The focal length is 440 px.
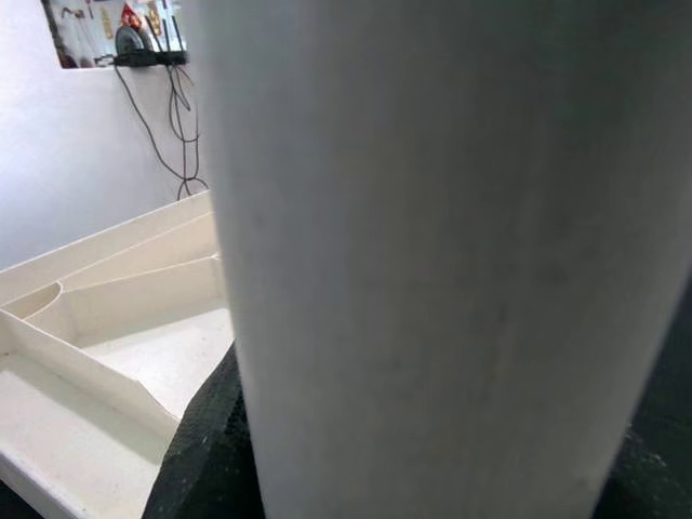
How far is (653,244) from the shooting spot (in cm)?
4.8

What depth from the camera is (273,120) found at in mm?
45

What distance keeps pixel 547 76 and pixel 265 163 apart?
0.095ft

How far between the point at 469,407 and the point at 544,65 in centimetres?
3.8

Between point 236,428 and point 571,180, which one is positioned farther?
point 236,428

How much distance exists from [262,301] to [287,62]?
0.092ft

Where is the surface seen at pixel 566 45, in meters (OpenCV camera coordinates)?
(0.019, -0.018, 0.038)

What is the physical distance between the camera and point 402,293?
0.048m

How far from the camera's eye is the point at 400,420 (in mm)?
54

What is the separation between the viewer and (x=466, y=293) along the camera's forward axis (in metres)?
0.047

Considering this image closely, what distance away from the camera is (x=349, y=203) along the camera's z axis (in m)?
0.046

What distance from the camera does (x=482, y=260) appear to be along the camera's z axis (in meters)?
0.045

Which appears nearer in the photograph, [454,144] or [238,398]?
[454,144]

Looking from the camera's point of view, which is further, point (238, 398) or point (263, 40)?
point (238, 398)

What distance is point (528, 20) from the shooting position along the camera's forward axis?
0.123 feet

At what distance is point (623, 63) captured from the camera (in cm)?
3.9

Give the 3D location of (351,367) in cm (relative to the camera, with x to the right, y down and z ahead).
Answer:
(0.1, 1.4, 5.3)

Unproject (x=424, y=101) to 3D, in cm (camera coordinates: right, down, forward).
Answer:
(0.7, -1.4, 4.1)

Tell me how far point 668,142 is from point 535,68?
16 mm

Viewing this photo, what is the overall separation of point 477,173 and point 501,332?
1.8 centimetres

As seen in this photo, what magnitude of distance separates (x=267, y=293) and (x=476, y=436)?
0.104 feet
